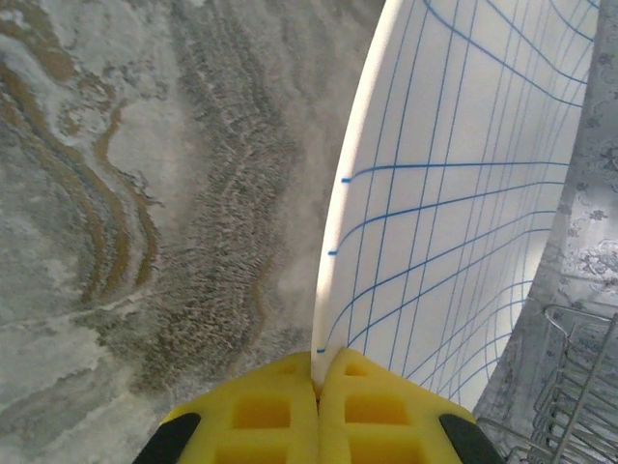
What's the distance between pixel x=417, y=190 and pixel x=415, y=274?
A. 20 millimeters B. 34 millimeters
B

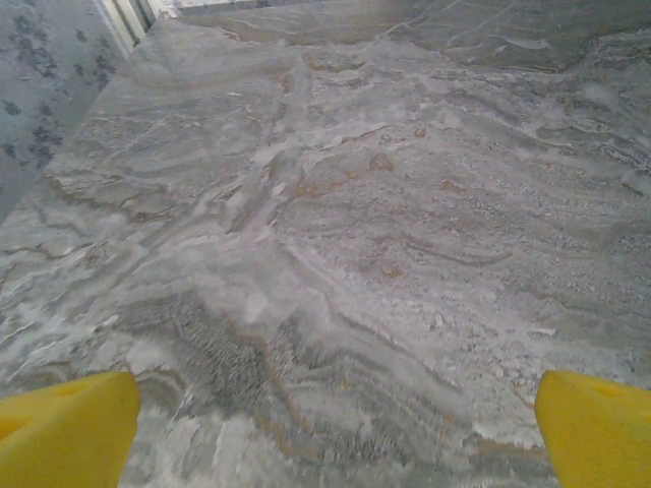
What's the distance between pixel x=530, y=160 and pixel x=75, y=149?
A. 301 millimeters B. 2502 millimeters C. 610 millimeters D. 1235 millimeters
A

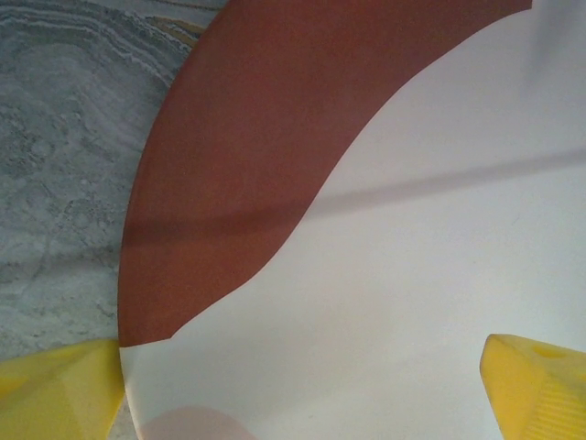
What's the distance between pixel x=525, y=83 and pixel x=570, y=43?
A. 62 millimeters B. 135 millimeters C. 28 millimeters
C

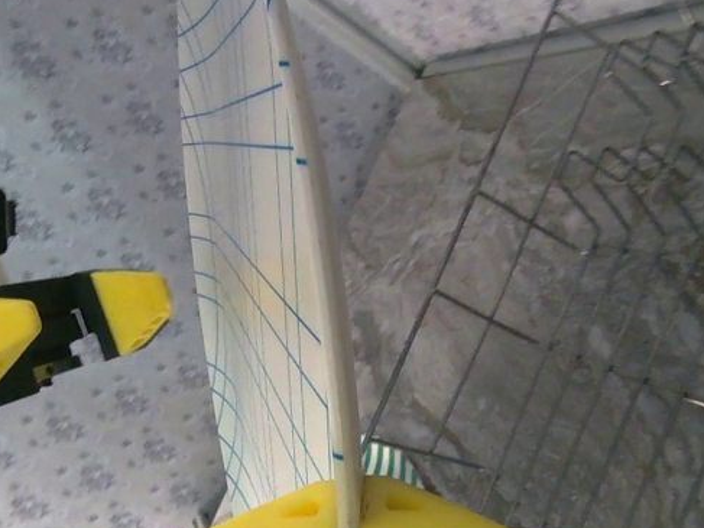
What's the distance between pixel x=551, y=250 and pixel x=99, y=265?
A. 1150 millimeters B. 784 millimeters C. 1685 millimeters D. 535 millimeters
D

